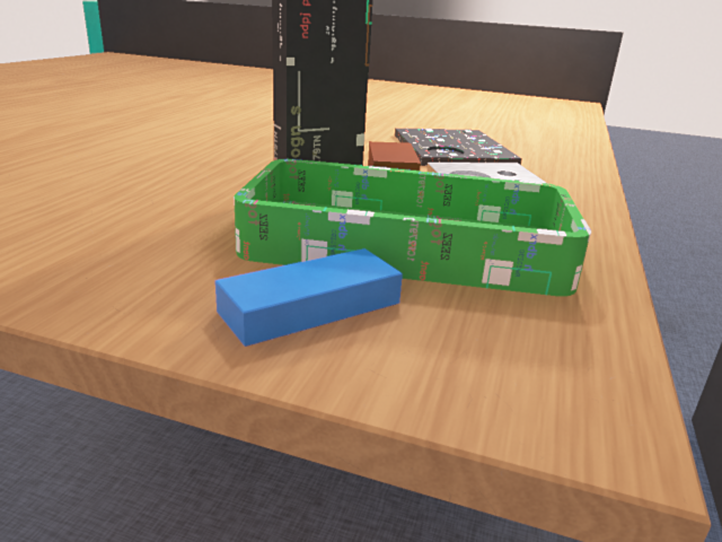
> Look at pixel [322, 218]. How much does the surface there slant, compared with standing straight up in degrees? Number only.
0
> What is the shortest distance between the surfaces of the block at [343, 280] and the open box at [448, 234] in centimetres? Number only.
0.5
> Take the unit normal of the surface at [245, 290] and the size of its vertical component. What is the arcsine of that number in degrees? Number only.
90
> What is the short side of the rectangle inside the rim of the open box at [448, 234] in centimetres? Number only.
9.7
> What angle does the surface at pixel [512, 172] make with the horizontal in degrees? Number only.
4
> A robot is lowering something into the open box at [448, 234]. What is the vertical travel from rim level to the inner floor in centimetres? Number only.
3.3
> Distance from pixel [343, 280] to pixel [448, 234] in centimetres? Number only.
7.8
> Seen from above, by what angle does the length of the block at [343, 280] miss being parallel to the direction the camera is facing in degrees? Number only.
55
